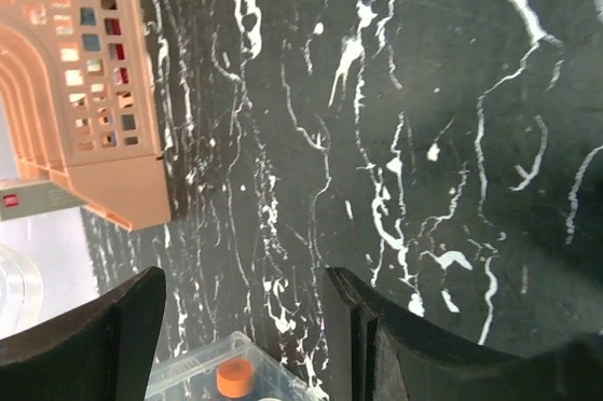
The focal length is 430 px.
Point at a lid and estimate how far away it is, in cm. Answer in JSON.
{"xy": [235, 372], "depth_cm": 32.9}
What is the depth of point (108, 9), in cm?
36.5
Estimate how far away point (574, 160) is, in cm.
14.2
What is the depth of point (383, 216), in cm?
21.3
